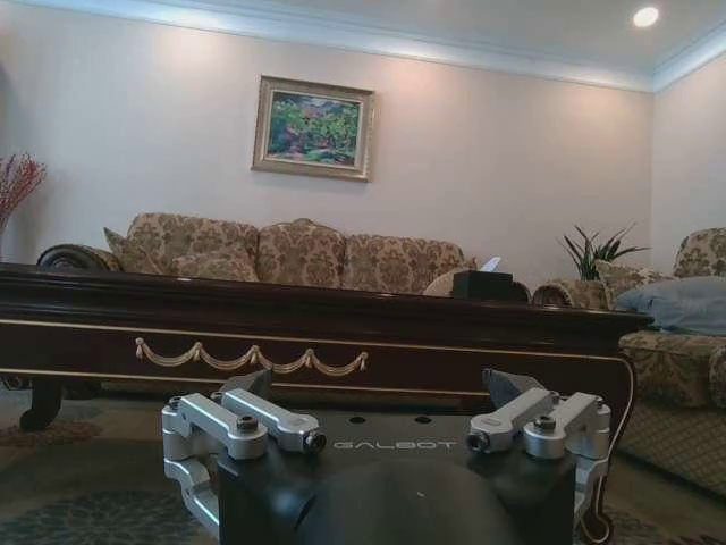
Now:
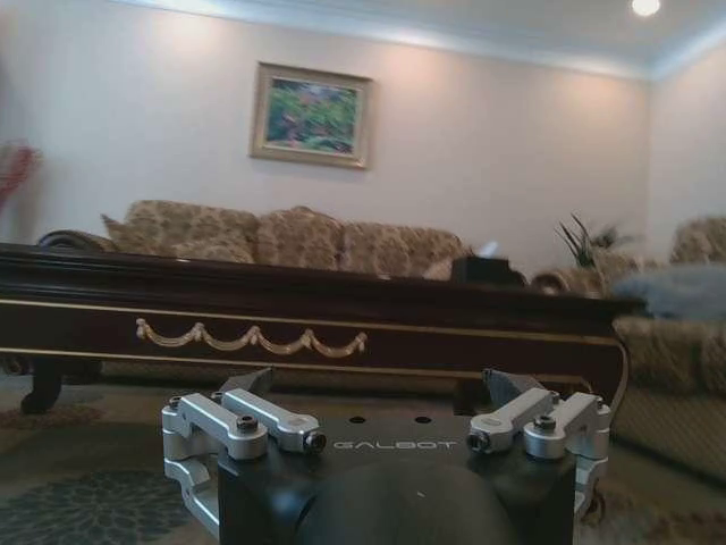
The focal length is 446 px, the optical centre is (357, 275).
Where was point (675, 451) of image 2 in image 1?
[684, 469]
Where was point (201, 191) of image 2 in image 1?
[203, 203]
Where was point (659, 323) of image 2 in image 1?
[665, 337]
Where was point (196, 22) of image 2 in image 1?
[200, 36]
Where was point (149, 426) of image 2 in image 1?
[149, 442]
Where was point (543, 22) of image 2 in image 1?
[544, 34]
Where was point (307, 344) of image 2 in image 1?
[308, 363]
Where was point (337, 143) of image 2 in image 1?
[339, 155]
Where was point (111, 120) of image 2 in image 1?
[115, 134]
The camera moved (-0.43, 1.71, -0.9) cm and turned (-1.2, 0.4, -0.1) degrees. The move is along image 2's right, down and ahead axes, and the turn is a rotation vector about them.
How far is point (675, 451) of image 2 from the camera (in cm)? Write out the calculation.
Same point in image 1: (684, 469)
Lens distortion: small
With the camera's turn undone = (684, 469) rotated by (1.2, -0.4, 0.1) degrees = (676, 458)
Parallax in y = 458 - 451 = 7 px, too small to triangulate
Depth by eye ≈ 131.6 cm
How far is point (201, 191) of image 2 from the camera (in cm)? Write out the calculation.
Same point in image 1: (203, 203)
Lens distortion: small
With the camera's turn undone = (203, 203) rotated by (1.2, -0.4, 0.1) degrees = (199, 193)
Parallax in x = 199 - 201 = -2 px, too small to triangulate
Depth by eye ≈ 290.1 cm
